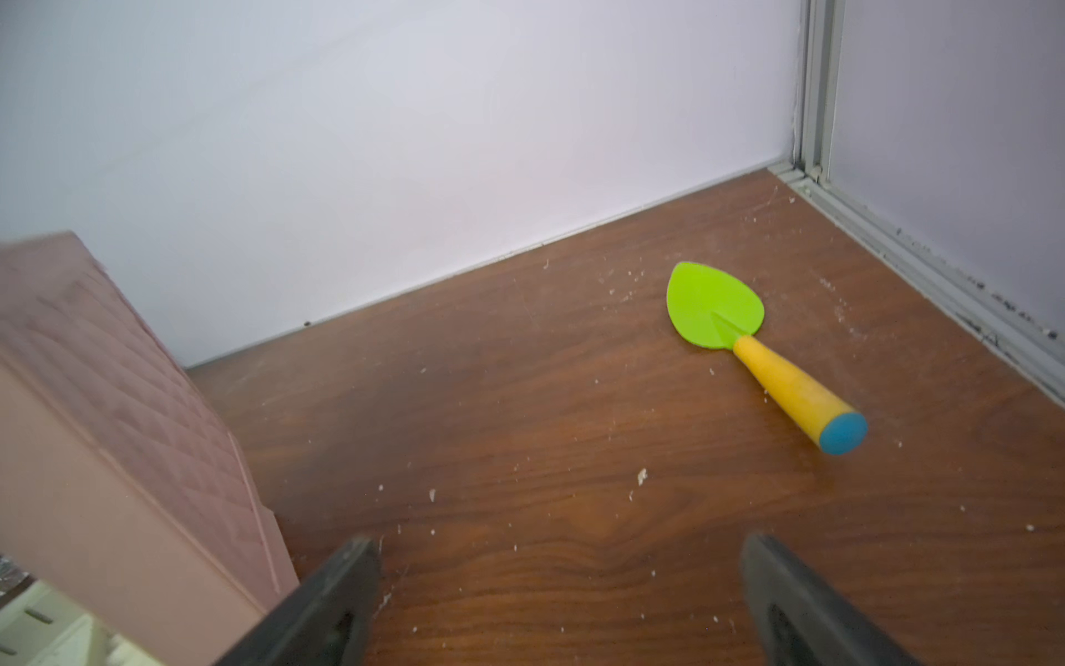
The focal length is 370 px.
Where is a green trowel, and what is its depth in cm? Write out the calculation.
Position in the image: (749, 340)
Edge pixels: (670, 276), (865, 433)
Size in pixels = √((865 − 670)² + (433 − 276)²) = 250 px
True size ≈ 20.5 cm
Depth = focal length × true size / size in pixels = 370 × 20.5 / 250 = 30.3 cm
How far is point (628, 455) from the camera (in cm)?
27.4
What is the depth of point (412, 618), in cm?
24.5
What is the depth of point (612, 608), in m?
0.21
